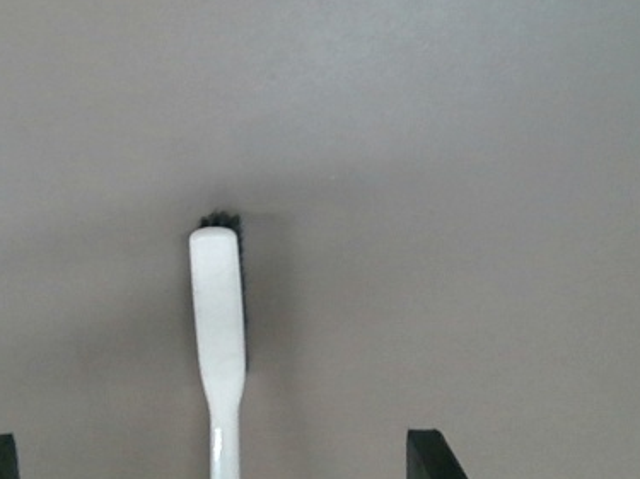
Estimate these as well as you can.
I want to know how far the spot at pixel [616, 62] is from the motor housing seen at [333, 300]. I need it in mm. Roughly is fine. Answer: not found
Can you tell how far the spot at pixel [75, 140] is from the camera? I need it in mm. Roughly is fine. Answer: 543mm
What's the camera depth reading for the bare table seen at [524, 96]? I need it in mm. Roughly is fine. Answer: 549mm
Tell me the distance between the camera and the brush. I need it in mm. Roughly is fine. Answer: 534mm
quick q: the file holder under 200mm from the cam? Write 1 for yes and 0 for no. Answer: no file holder in view
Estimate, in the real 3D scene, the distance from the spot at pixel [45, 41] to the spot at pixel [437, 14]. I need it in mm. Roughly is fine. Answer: 324mm
